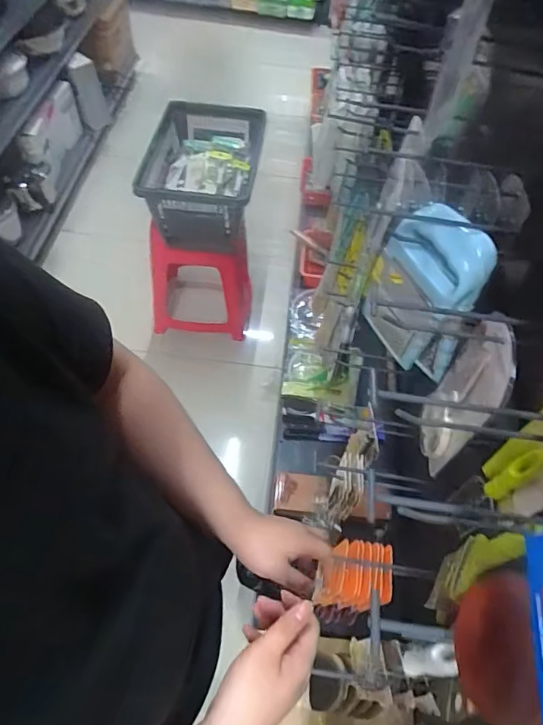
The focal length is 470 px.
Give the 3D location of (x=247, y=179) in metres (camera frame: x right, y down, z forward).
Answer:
(-0.074, -0.558, 1.435)

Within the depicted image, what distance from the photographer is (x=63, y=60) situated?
181.6 cm

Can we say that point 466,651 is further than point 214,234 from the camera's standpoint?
No

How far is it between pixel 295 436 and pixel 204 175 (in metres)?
0.825

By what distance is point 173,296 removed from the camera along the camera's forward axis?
1.816 meters

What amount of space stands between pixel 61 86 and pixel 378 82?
1261 mm

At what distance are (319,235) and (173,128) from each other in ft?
2.142

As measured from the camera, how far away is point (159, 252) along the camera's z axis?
1623 millimetres

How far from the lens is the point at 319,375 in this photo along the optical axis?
150.7cm

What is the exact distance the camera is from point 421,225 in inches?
22.18

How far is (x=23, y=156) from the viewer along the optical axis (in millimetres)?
1715

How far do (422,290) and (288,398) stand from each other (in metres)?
0.919

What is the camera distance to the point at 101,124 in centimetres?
206.2

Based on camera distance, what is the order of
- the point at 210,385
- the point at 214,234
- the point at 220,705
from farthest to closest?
1. the point at 210,385
2. the point at 214,234
3. the point at 220,705

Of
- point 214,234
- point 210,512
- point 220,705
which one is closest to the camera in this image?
point 220,705

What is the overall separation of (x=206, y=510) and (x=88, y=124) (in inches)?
79.73

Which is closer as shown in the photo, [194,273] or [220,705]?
[220,705]

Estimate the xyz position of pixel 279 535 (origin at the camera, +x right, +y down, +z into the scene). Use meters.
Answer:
(0.010, 0.199, 0.543)

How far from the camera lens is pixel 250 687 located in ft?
1.281

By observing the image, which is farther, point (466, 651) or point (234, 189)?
point (234, 189)

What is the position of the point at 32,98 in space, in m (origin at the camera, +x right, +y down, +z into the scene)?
(-0.859, -0.949, 1.694)

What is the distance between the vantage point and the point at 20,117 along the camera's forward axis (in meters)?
1.679

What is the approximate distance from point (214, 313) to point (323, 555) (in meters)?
1.311
